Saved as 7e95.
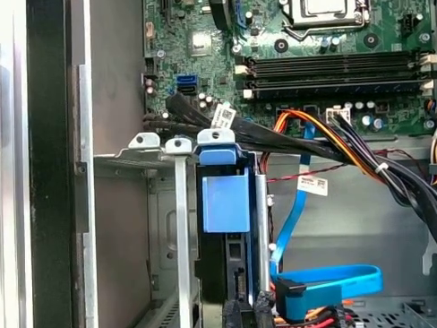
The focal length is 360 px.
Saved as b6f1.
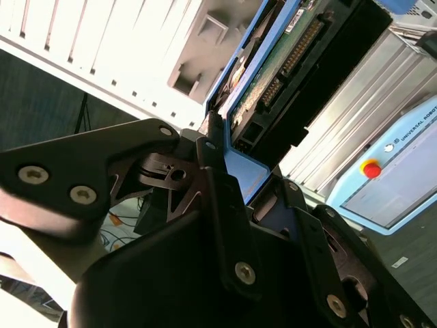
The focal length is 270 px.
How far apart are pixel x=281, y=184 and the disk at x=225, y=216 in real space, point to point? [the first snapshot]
153 mm
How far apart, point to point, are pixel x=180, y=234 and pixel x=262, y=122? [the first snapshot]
161 mm
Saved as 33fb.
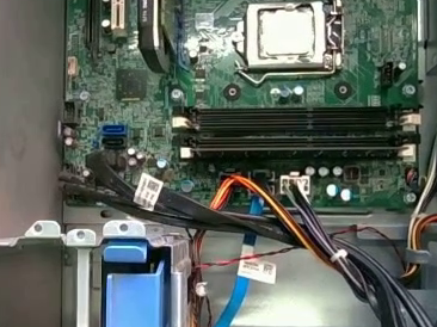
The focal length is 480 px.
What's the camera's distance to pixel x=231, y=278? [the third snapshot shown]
335 mm
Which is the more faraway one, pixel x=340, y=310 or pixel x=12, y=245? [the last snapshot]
pixel x=340, y=310
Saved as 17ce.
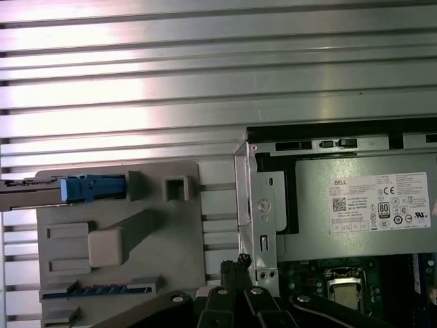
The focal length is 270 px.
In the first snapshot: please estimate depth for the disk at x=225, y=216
162 mm
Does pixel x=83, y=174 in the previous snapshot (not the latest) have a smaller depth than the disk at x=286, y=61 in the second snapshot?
nope
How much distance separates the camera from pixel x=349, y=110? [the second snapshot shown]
505 mm
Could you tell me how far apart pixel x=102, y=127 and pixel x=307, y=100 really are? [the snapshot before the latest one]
141 mm
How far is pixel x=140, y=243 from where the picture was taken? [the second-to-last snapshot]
188 mm
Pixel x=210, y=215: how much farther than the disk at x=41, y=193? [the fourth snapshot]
154 mm
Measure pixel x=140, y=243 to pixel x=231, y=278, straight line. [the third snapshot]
161 mm
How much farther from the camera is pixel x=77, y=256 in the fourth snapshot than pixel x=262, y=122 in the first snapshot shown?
47 mm
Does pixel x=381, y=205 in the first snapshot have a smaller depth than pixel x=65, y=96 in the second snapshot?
yep
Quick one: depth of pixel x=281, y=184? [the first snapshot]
306 mm
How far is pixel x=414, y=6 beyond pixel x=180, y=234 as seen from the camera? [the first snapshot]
128 mm
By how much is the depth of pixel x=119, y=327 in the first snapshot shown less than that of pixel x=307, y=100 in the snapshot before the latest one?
108 mm
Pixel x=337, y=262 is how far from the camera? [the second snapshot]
112 mm
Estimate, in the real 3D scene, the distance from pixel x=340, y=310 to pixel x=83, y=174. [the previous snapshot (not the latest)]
204 mm
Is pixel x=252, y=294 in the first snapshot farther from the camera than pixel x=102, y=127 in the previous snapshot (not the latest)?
nope
